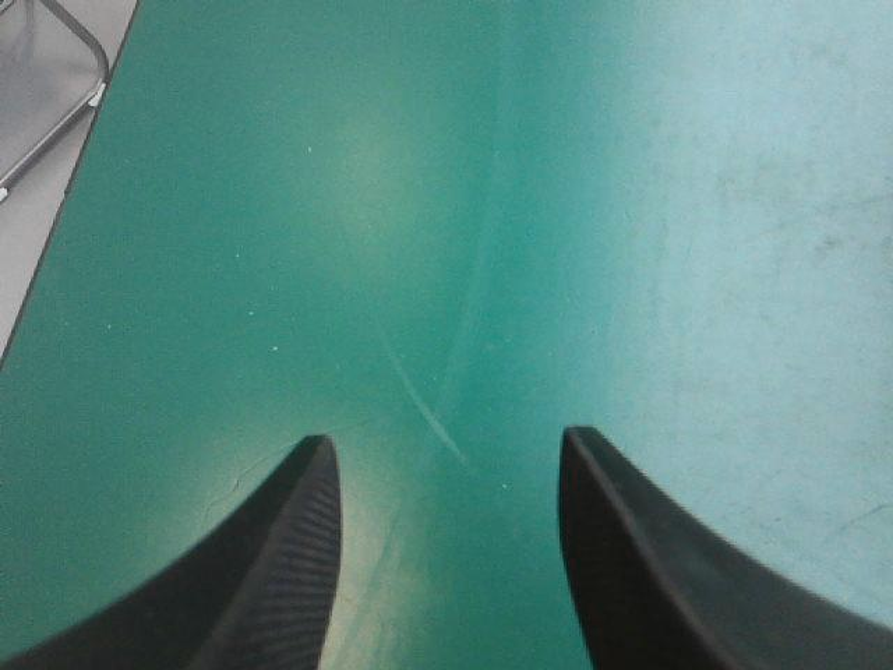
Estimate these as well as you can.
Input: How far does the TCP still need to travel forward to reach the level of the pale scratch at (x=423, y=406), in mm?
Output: 127 mm
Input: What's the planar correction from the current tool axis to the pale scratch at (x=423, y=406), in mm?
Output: left 7 mm, down 57 mm
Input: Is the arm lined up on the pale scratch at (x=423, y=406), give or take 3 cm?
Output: no
